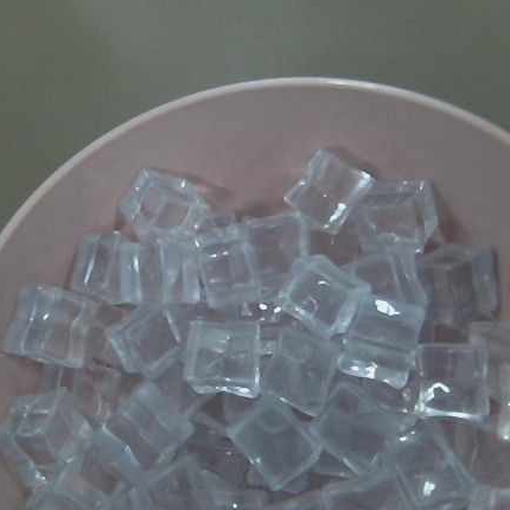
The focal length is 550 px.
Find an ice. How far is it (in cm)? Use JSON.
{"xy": [331, 186], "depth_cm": 20.3}
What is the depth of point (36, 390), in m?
0.196
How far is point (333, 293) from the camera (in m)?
0.190
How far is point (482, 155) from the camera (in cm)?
17.6
